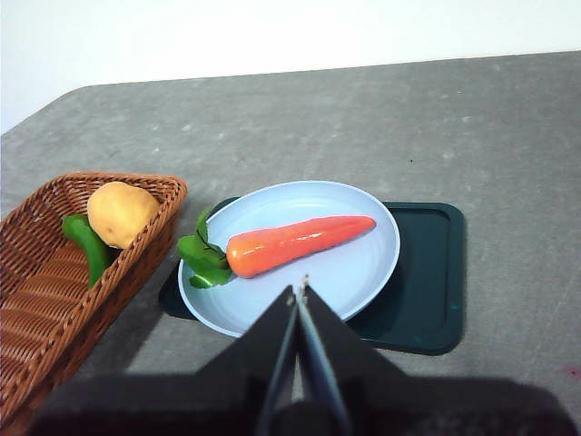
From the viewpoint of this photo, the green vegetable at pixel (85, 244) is 42 cm away.
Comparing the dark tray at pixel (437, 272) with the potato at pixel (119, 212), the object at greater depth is the potato.
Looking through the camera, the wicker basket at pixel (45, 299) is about 41 cm away.
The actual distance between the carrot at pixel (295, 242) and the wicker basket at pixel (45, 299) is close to 26 cm.
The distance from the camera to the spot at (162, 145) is 65 cm.
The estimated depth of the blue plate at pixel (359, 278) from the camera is 35 cm.
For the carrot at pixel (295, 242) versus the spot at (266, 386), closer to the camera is the spot at (266, 386).
